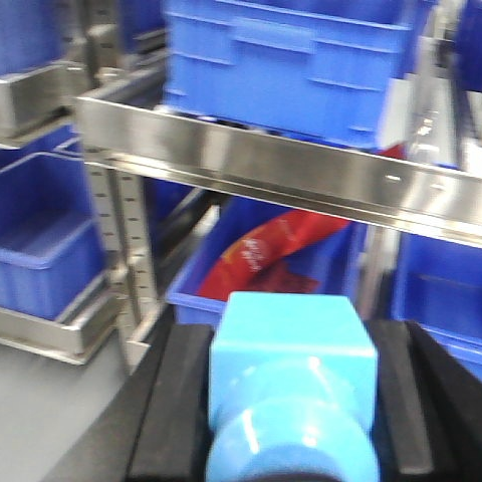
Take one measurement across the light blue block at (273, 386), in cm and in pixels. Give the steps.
Physical size ≈ 3.3 cm
Edge pixels: (208, 386), (378, 386)
Apparent size = 378 − 208 = 170 px
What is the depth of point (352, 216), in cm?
75.8
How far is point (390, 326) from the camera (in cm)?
11.1
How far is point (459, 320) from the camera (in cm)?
136.7
